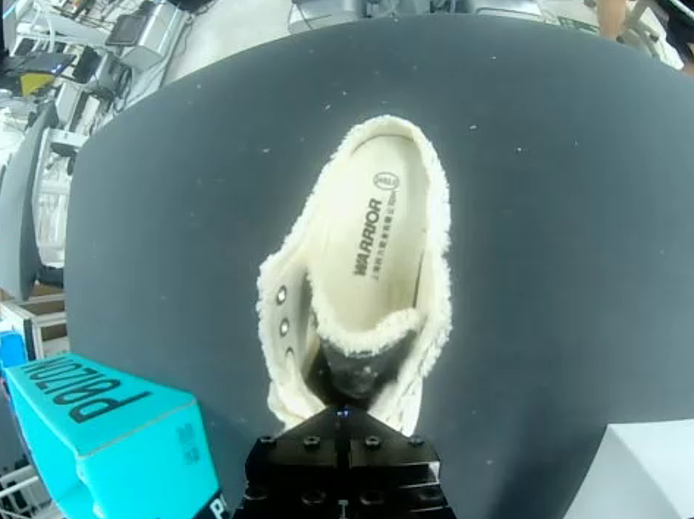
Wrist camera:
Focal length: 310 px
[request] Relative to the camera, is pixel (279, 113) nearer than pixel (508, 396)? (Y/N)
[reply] N
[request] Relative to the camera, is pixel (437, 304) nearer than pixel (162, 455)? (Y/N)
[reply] Y
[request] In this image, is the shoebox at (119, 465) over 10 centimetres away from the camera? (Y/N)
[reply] Y
